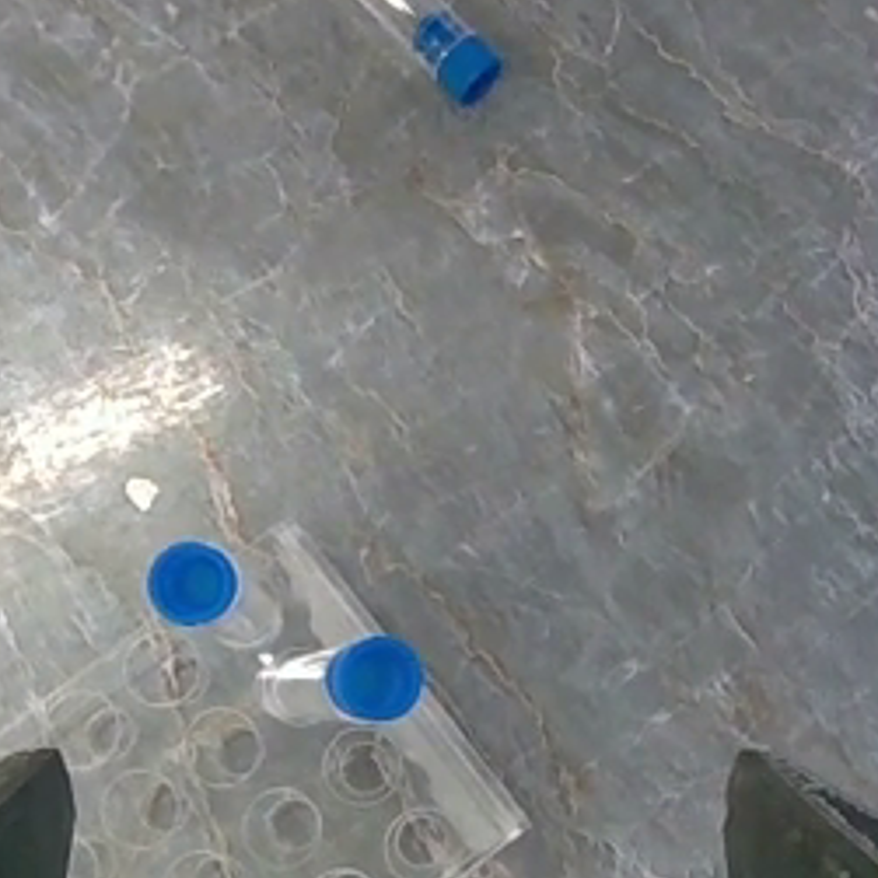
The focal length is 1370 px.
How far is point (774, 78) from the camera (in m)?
0.313
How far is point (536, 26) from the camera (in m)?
0.313
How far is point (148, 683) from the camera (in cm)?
29.1
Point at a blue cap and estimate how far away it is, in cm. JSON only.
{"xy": [376, 676], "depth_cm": 20.3}
